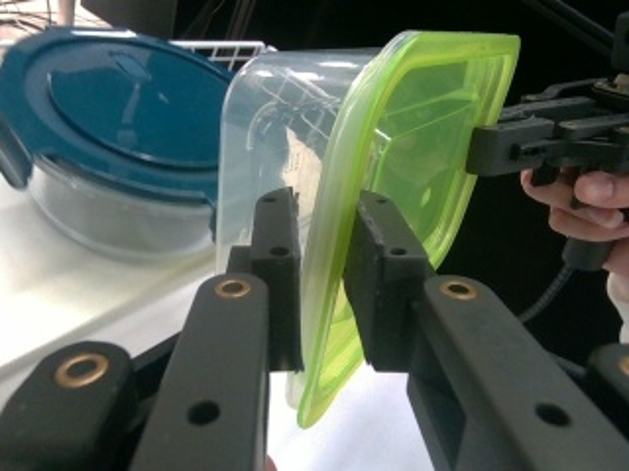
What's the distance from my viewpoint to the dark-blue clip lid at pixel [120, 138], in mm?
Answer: Approximately 191 mm
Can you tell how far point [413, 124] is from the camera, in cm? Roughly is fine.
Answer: Approximately 18 cm
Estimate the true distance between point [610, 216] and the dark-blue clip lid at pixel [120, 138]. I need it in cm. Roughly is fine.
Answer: Approximately 26 cm
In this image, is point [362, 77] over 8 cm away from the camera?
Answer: Yes
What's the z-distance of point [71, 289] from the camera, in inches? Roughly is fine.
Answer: Approximately 8 in
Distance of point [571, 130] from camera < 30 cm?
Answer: Yes
